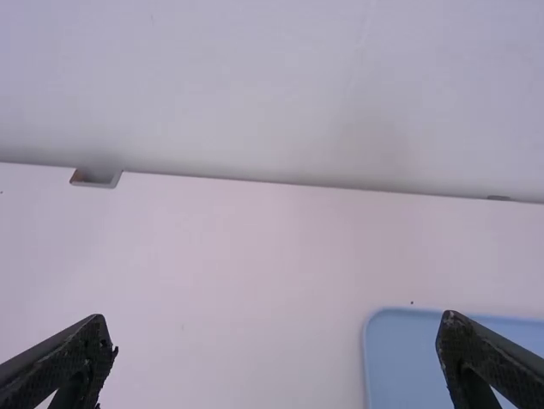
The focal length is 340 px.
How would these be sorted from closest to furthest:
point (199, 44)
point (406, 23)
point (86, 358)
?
point (86, 358)
point (406, 23)
point (199, 44)

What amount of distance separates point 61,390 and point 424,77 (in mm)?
391

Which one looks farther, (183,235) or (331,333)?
(183,235)

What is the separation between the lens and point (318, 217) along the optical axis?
1.430ft

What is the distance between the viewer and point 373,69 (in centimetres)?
35.2

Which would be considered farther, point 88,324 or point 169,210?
point 169,210

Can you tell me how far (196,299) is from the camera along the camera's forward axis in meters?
0.360

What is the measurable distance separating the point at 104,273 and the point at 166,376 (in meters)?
0.136

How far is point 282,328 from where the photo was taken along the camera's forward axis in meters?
0.346

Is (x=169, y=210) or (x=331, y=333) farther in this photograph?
(x=169, y=210)

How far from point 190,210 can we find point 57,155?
0.732 feet

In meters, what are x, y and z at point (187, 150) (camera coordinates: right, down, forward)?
(-0.115, -0.073, 0.458)

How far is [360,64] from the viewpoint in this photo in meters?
0.349

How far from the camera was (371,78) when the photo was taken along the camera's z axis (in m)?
0.360

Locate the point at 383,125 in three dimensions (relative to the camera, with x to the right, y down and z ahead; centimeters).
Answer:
(13.4, -9.5, 40.6)

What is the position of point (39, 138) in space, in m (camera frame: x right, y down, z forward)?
(-0.320, -0.090, 0.459)

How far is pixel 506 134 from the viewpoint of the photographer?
1.325 feet

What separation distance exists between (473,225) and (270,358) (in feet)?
1.032

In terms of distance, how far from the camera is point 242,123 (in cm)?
41.8

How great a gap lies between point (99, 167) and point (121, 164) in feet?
0.104

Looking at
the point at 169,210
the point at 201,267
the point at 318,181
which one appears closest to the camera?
the point at 201,267

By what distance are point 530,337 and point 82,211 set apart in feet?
1.752

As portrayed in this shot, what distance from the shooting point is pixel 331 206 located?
0.448 m
